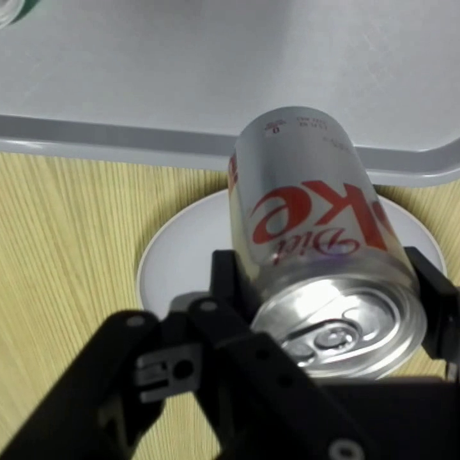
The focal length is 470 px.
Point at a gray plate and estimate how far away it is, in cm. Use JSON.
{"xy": [119, 80], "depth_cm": 30.0}
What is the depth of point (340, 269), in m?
0.126
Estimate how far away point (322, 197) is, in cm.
14.7
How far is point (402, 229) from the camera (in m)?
0.361
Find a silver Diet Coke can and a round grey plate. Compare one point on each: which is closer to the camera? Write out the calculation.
Silver Diet Coke can: pixel (329, 282), depth ≈ 12.5 cm
Round grey plate: pixel (195, 234), depth ≈ 38.0 cm
Compare the depths: 12.5 < 38.0
Closer: silver Diet Coke can
